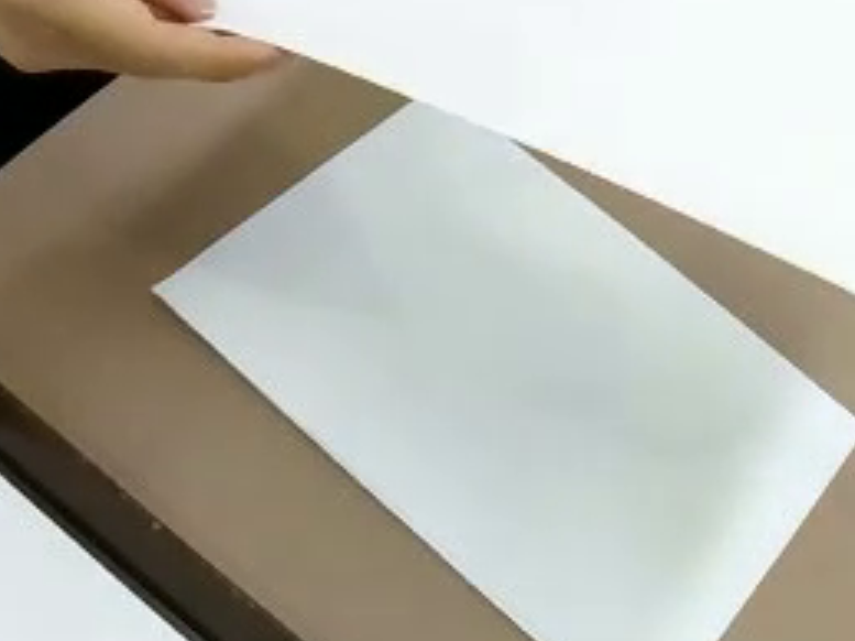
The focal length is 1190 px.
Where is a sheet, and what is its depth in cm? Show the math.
Pixel: (562, 414)
Endpoints: (303, 182), (755, 583)
Size in pixels = sqrt((755 - 303)^2 + (583 - 182)^2) = 604 px
Physical size ≈ 29.6 cm
Depth = focal length * physical size / size in pixels = 1190 * 29.6 / 604 = 58.3 cm
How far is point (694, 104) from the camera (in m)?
0.364
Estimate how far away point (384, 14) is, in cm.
40.4
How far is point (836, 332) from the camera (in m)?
0.618
